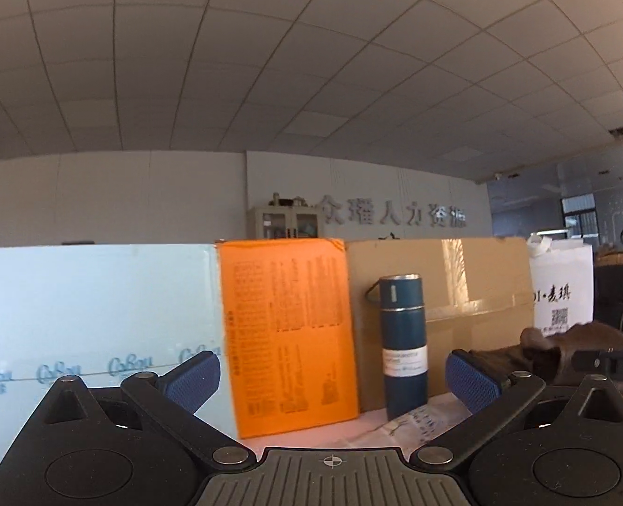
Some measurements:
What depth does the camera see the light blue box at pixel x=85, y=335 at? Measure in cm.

31.4 cm

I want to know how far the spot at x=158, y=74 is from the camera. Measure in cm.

239.6 cm

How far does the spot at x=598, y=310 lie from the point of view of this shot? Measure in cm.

132.1 cm

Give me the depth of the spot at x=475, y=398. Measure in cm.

10.1 cm

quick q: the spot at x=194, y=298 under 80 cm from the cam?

yes

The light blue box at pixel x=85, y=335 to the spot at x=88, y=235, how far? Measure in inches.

150.8 in

